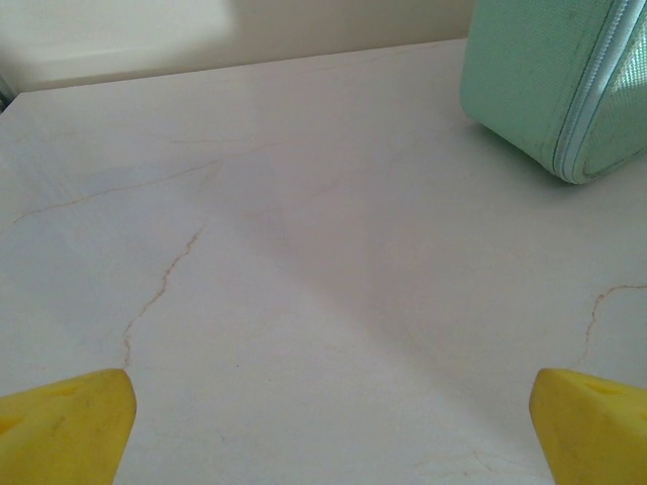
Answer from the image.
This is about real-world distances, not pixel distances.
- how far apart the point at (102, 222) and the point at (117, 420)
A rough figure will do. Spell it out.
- Twenty centimetres
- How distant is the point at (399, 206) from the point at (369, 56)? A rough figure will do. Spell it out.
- Twenty-two centimetres
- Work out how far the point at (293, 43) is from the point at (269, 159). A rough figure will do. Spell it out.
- Twenty-one centimetres
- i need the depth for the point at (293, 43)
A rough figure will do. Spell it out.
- Forty-two centimetres
